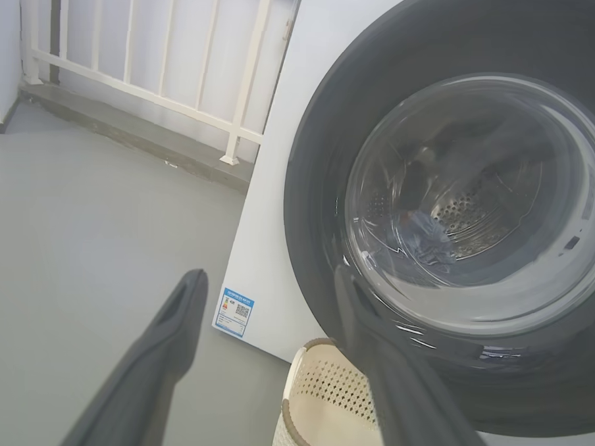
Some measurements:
1. What depth would a depth sensor at the camera report for the clothes at <424, 239> in m?
0.543 m
2. Compute the depth of the spot at pixel <0, 389> in camera coordinates. (in m)
0.445 m
3. Between the white railing at <149, 88> and the clothes at <424, 239>, what's the distance in m?
1.253 m
4. What depth would a depth sensor at the camera report for the white railing at <149, 88> in m?
1.278 m
5. camera to the spot at pixel <250, 408> distance pls
(in m)
0.562 m
6. Between the spot at pixel <315, 218> and the spot at pixel <111, 357>, how far is it in m?
0.440 m
7. Tell me which of the spot at pixel <287, 113> and the spot at pixel <111, 357> is more distant from the lens.
the spot at pixel <111, 357>
8. Need the farther of the spot at pixel <315, 218> and the spot at pixel <270, 393> from the camera.
the spot at pixel <270, 393>
